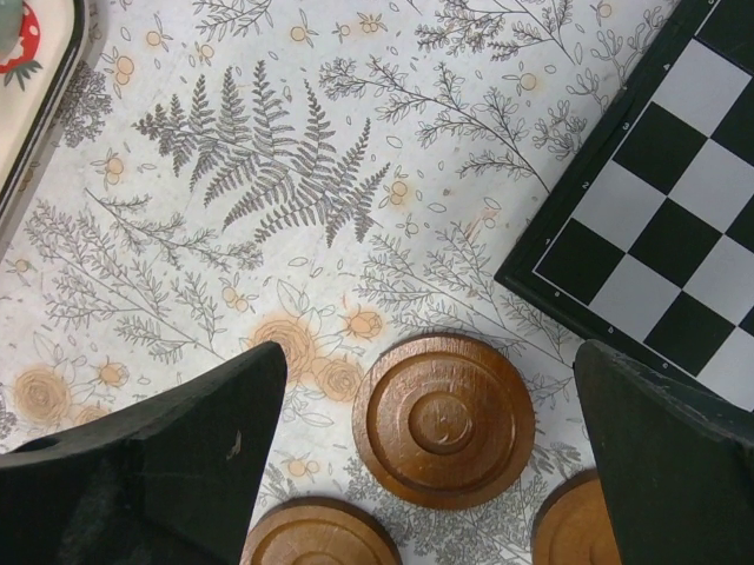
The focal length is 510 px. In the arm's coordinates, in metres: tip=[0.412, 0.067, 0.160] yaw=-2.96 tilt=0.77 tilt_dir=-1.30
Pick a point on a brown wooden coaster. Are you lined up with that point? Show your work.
Brown wooden coaster: at (443, 417)
Where the gripper would land if it went straight down: (456, 290)
Offset right in the image: about -0.008 m
Offset up in the image: about -0.077 m
Image right, in the arm's axes = (cos(yaw), sin(yaw)) = (cos(-2.96), sin(-2.96)) = (-0.984, -0.181)
Image up, in the arm's axes = (-sin(yaw), cos(yaw)) = (0.181, -0.984)
Move = offset right * image right + offset up * image up = -0.008 * (-0.984, -0.181) + (-0.077) * (0.181, -0.984) = (-0.006, 0.077) m
Goal = tip + move = (0.412, 0.067) + (-0.006, 0.077) = (0.406, 0.144) m
Length of the move = sqrt((-0.006)^2 + 0.077^2) = 0.077 m
Lined up (within 0.02 m)? 0.077 >= 0.02, so no
